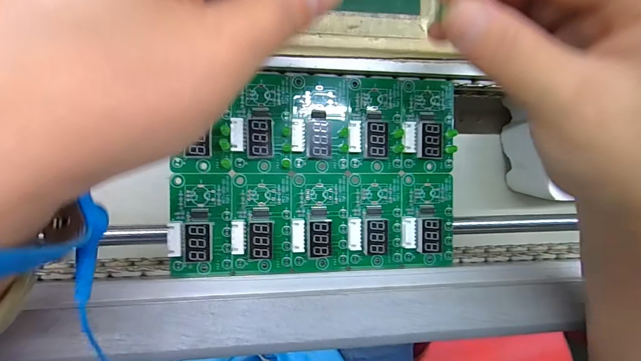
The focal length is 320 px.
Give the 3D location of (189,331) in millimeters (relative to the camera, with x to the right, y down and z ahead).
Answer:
(-76, 88, 187)

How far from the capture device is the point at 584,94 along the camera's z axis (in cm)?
10.8

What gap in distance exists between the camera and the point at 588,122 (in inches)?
4.28

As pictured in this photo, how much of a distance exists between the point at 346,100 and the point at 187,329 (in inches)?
6.68

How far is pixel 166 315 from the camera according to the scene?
189 millimetres

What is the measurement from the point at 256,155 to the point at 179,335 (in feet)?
0.375

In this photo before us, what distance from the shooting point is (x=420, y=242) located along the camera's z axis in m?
0.211

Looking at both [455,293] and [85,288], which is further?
[455,293]

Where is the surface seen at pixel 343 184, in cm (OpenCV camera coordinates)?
(1.5, 0.3, 20.9)

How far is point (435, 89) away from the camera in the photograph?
0.713 ft

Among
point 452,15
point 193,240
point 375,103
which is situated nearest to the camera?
point 452,15

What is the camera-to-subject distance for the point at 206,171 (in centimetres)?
19.7

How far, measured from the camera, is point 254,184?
20.1 cm

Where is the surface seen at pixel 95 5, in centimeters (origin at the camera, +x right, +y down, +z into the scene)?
(-4.6, -3.6, 6.5)

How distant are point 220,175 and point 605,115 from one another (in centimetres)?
18.3

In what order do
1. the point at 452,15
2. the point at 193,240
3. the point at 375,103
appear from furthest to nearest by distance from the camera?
the point at 375,103, the point at 193,240, the point at 452,15

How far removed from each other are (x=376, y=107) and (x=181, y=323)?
0.587ft

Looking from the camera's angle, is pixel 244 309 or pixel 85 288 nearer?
pixel 85 288

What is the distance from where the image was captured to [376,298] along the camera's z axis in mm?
200

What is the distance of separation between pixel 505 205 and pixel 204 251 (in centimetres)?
30.8

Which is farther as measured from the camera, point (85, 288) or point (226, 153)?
point (226, 153)

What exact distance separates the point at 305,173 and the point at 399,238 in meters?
0.077

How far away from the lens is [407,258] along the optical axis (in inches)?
8.51
